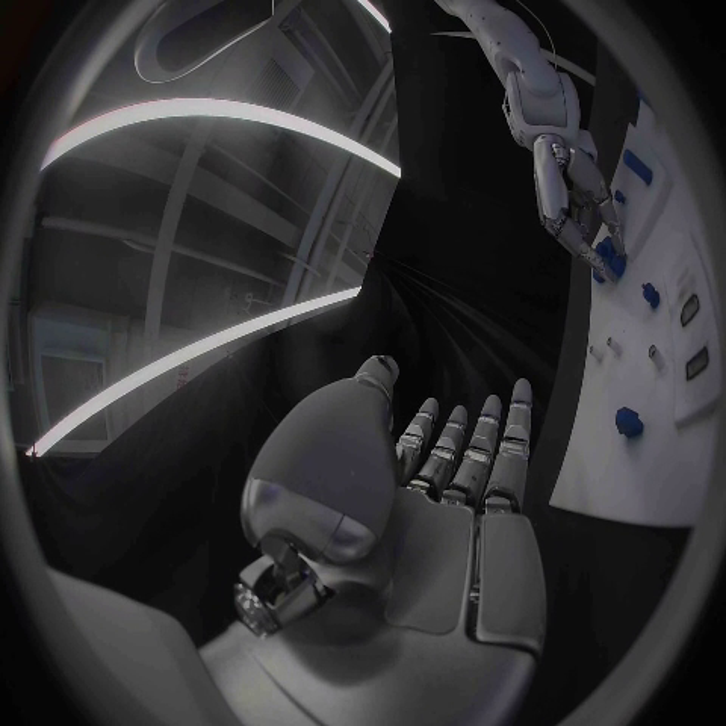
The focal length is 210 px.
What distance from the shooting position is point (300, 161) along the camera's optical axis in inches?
74.13

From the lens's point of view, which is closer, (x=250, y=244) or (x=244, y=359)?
(x=244, y=359)

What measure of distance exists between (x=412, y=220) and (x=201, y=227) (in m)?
1.890

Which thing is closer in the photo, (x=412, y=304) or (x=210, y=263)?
(x=412, y=304)

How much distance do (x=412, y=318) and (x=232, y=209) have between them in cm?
192.5

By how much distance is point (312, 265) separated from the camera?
2670 millimetres

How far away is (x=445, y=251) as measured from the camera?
4.080 feet

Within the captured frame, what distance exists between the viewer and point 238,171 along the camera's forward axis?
143.4 centimetres

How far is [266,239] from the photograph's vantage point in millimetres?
2053

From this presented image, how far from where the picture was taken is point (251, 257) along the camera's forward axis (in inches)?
79.28

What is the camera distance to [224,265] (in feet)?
5.884

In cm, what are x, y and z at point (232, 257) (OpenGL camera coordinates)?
(-143.7, 91.5, -183.8)

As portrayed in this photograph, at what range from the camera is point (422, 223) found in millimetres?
1327

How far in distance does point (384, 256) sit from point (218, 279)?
176.9 cm

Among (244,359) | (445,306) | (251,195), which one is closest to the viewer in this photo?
(244,359)

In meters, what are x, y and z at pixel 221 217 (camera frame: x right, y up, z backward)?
(-1.408, 1.149, -1.530)

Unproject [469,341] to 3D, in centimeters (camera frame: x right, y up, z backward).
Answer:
(54.5, 10.0, -101.9)

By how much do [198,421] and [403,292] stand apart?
1.268 m

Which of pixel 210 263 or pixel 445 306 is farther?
pixel 210 263

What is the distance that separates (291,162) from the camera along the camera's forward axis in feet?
5.953

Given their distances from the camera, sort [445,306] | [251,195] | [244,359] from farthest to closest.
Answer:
1. [251,195]
2. [445,306]
3. [244,359]

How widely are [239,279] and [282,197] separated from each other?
886mm

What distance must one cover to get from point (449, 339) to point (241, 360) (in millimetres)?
1056
